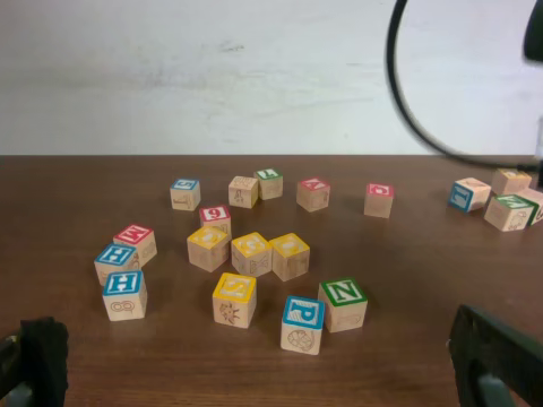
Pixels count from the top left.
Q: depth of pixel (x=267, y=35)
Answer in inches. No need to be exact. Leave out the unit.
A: 21
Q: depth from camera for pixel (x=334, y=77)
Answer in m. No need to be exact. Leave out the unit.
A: 0.57
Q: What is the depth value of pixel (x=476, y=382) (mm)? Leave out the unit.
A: 81
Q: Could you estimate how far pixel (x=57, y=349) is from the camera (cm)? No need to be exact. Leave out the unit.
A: 8
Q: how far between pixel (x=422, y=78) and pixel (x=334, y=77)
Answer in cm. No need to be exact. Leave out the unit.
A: 13
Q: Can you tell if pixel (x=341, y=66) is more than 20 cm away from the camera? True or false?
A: true
